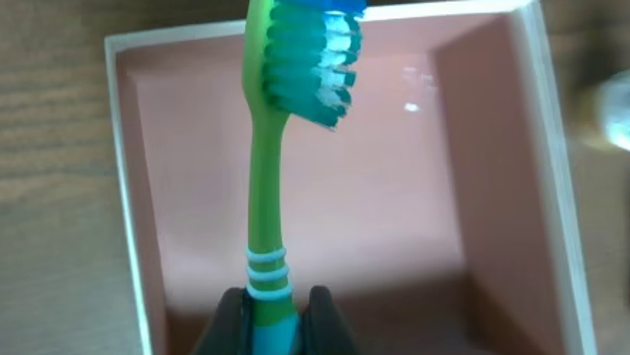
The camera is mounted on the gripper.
**Question:** the camera and point [384, 177] more than 20 inches apart? (yes/no)
**Answer:** no

**Question:** How do point [596, 196] and point [342, 130] compare, which is closer to the camera?
**Answer:** point [342, 130]

**Question:** Tell me how far it is between point [429, 214] and point [210, 191]. Answer in inches. Say it as you would aloud.
**Answer:** five inches

**Question:** Which is closer to where the photo was taken from, point [47, 26] or point [443, 223]?
**Answer:** point [47, 26]

**Question:** Work out how far point [429, 214] is from the camera's viewpoint. Answer in inches. Say it as you would aloud.
**Answer:** twelve inches

**Question:** How far from the camera would you say point [210, 191] is, in inches? Say it as you would aloud.
**Answer:** eleven inches

**Question:** Not the pixel distance, the real one: how far is point [443, 223] from point [384, 177], in inches? Say it as you would aloud.
**Answer:** two inches

**Question:** need distance point [342, 130] to point [47, 26]
Answer in inches. Say it as you would aloud.
**Answer:** seven inches

